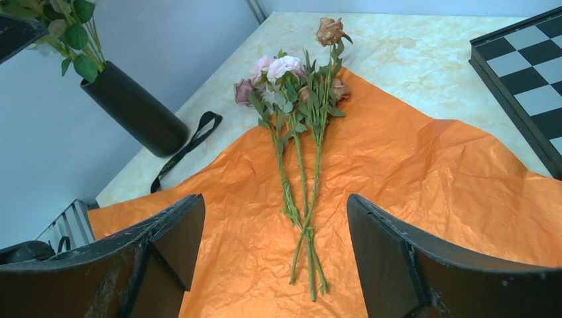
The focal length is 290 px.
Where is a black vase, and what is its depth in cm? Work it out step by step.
Location: (143, 116)
Edges: (98, 76), (179, 148)
Apparent size = √((179 − 98)² + (148 − 76)²) = 108 px
Actual size ≈ 20.6 cm
Depth = focal length × actual size ÷ apparent size = 290 × 20.6 ÷ 108 = 55.3 cm
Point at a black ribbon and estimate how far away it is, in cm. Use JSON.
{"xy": [209, 116], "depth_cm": 64.1}
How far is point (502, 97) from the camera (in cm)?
36.6
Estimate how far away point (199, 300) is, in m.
0.401
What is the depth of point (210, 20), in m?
0.786
